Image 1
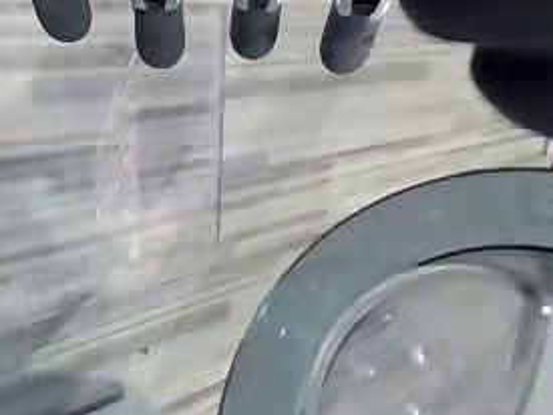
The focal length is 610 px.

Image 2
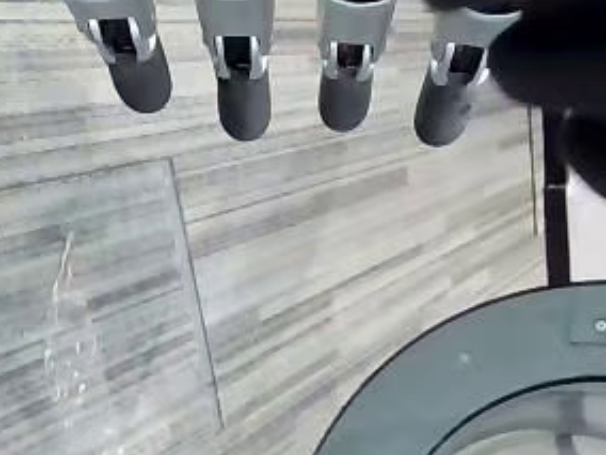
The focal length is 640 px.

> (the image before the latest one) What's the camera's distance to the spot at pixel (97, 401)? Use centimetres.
The distance from the camera to the spot at pixel (97, 401) is 74.6 centimetres.
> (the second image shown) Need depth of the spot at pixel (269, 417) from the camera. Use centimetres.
Judging by eye, the spot at pixel (269, 417) is 76.2 centimetres from the camera.
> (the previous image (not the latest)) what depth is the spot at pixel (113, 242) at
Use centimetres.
The spot at pixel (113, 242) sits 69.4 centimetres from the camera.
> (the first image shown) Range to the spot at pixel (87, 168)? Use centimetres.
Judging by eye, the spot at pixel (87, 168) is 64.5 centimetres from the camera.
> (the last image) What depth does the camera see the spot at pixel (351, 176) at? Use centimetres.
The distance between the camera and the spot at pixel (351, 176) comes out to 84.2 centimetres.
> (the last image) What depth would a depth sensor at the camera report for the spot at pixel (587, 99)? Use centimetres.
Along the camera's viewing axis, the spot at pixel (587, 99) is 6.2 centimetres out.
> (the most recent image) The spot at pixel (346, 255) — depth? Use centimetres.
Judging by eye, the spot at pixel (346, 255) is 84.6 centimetres from the camera.
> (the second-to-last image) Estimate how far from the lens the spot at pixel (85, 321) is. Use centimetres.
The range from the camera to the spot at pixel (85, 321) is 70.2 centimetres.
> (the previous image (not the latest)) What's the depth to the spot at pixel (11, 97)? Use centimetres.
The image puts the spot at pixel (11, 97) at a depth of 57.2 centimetres.
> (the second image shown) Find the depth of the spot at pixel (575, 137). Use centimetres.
The depth of the spot at pixel (575, 137) is 6.9 centimetres.
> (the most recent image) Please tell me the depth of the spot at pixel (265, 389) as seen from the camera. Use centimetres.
In camera coordinates, the spot at pixel (265, 389) has a depth of 75.7 centimetres.
